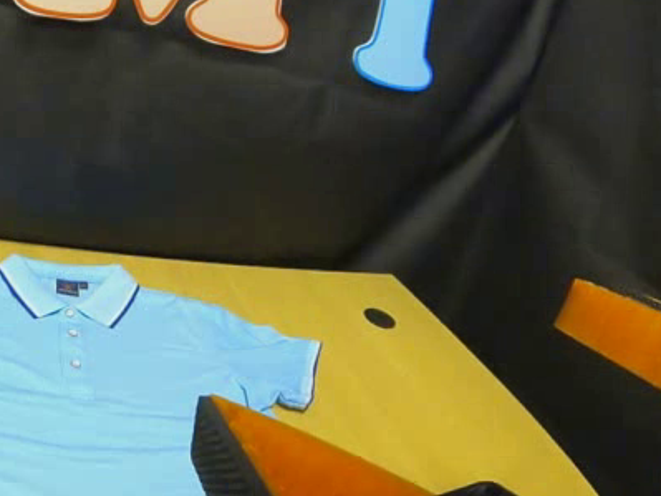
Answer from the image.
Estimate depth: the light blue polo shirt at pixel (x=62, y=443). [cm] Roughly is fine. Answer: I'd estimate 34 centimeters.
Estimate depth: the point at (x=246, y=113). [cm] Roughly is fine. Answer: I'd estimate 63 centimeters.
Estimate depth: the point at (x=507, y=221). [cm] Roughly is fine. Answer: I'd estimate 97 centimeters.
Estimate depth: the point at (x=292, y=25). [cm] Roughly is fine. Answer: I'd estimate 60 centimeters.
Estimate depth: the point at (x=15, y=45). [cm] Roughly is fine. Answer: I'd estimate 43 centimeters.
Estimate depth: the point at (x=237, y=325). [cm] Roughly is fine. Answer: I'd estimate 60 centimeters.
